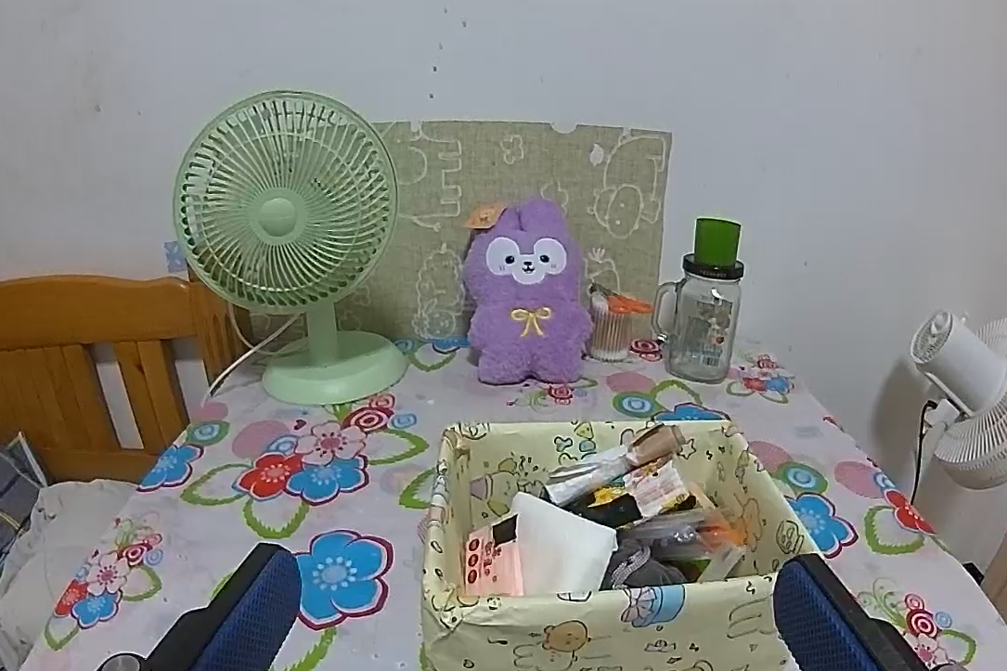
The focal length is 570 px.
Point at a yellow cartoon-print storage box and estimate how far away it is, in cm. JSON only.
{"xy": [603, 652], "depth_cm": 24.6}
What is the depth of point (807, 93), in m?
0.644
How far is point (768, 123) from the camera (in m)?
0.663
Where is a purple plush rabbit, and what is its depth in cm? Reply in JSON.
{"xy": [526, 304], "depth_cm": 61.9}
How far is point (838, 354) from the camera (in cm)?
82.4
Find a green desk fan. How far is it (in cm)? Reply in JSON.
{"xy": [288, 228], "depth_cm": 45.5}
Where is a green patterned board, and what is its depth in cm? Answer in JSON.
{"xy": [529, 173], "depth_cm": 67.6}
